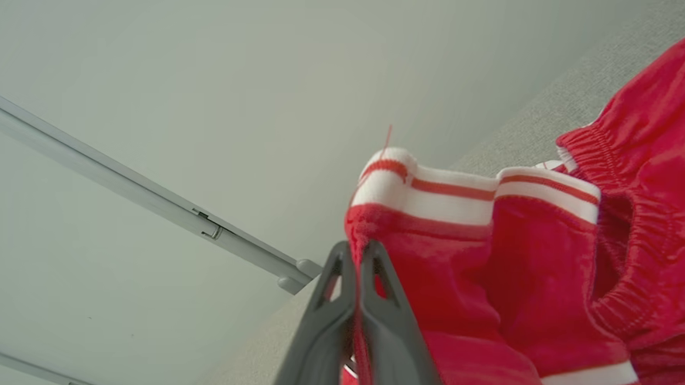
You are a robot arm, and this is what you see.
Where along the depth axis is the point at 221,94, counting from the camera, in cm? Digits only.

60.4

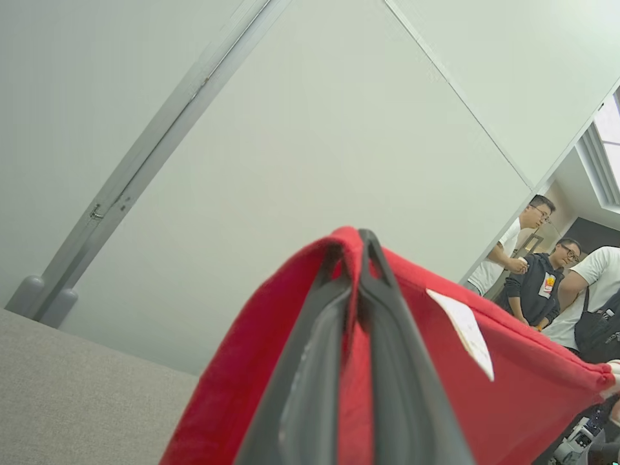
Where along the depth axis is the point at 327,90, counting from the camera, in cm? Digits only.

68.0

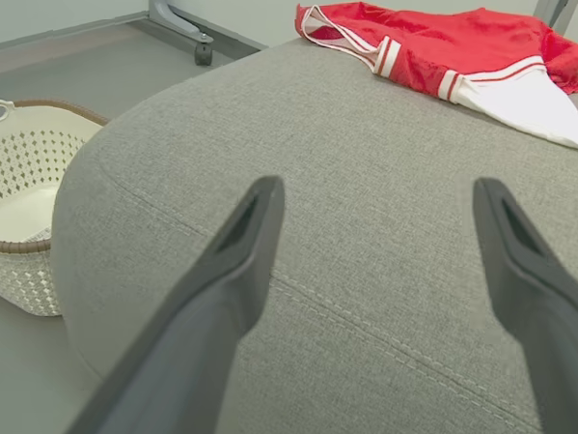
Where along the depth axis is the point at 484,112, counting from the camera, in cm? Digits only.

38.6

